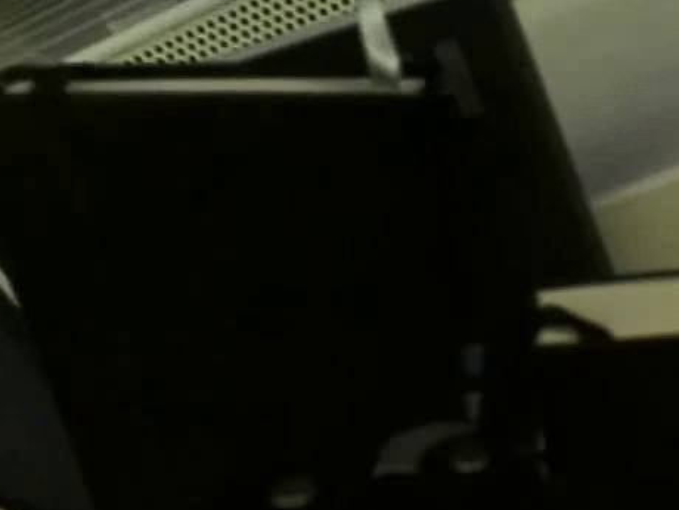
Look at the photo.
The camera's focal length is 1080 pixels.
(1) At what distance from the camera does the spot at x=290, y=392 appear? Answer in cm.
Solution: 24.3 cm
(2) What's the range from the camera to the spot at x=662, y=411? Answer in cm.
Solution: 14.7 cm
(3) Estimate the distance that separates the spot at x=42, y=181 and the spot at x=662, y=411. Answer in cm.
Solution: 14.0 cm
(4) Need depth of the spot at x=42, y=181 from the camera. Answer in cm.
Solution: 23.5 cm
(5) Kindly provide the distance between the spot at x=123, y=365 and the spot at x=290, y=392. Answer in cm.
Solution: 3.7 cm
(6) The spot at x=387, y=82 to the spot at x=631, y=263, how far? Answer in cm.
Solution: 7.2 cm
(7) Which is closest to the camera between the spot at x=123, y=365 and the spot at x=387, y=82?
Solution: the spot at x=387, y=82
